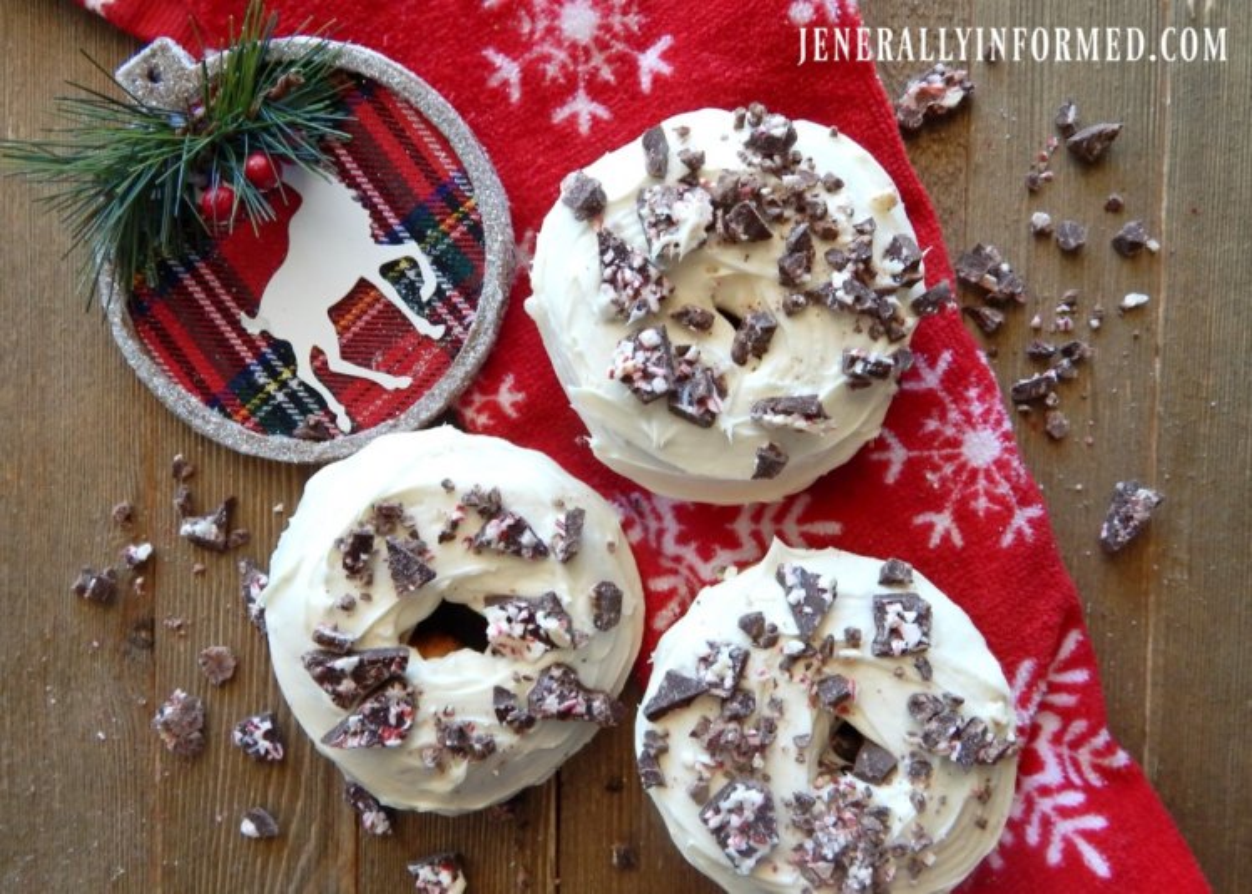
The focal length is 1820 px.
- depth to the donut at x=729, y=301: 38.0 cm
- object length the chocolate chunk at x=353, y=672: 2.0 cm
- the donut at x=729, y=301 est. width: 8.3 cm
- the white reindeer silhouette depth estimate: 40.4 cm
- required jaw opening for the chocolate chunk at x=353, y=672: 1.0 cm
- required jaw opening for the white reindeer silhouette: 3.7 cm
